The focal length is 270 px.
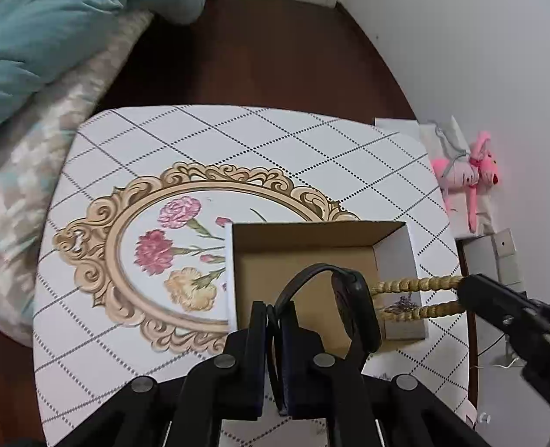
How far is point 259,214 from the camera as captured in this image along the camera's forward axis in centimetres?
30.2

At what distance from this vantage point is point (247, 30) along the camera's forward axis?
121.8cm

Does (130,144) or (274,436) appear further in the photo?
(130,144)

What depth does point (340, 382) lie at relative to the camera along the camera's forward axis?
68 mm

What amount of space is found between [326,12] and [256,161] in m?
2.013

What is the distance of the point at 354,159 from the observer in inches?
14.28

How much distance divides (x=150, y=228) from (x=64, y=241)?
11.5cm

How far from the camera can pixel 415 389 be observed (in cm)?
6.0

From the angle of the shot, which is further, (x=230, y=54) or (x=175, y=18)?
(x=230, y=54)

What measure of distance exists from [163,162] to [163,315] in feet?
0.594

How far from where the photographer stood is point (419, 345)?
0.275 m

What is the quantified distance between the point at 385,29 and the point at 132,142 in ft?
5.041

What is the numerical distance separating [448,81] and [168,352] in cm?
120.0

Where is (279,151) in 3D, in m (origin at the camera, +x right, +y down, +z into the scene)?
(0.006, -0.094, 0.341)

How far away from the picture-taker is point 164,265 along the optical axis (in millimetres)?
258

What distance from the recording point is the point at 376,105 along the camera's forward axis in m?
1.139

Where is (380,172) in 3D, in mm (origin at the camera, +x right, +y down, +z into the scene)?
(154, -75, 364)

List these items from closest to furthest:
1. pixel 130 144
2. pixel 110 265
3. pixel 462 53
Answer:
1. pixel 110 265
2. pixel 130 144
3. pixel 462 53

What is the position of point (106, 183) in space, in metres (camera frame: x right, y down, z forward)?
(-0.207, -0.052, 0.279)

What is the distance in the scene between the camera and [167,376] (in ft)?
0.707

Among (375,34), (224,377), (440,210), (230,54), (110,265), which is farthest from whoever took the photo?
(375,34)

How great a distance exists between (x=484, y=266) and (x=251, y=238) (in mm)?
875

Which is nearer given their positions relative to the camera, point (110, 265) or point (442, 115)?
point (110, 265)
